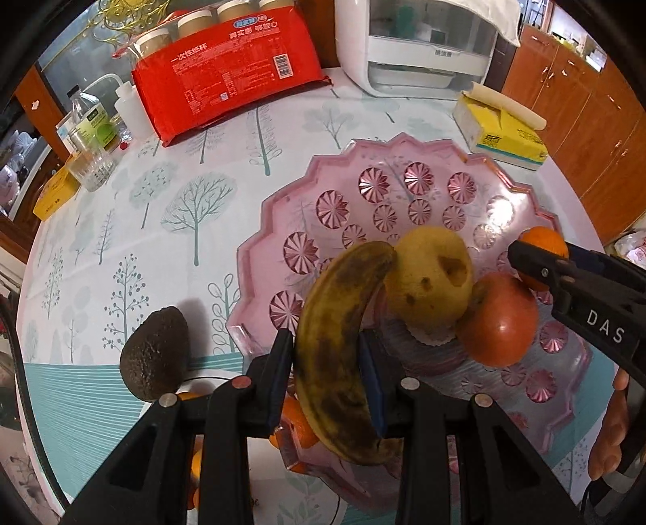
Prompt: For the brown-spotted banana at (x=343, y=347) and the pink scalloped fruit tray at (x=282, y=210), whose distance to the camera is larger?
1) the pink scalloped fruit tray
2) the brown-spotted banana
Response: 1

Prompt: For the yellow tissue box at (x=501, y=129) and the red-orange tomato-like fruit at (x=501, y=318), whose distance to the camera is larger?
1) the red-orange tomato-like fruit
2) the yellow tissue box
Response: 2

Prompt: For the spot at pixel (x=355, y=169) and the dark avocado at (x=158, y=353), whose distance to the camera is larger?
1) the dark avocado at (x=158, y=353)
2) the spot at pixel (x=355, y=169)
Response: 2

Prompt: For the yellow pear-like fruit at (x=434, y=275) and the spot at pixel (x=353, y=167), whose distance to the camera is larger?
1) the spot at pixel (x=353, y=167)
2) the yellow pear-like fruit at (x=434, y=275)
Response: 1

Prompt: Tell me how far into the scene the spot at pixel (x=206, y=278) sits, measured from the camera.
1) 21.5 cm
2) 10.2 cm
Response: 1

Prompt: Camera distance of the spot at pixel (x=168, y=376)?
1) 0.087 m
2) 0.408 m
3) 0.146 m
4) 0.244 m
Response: 3

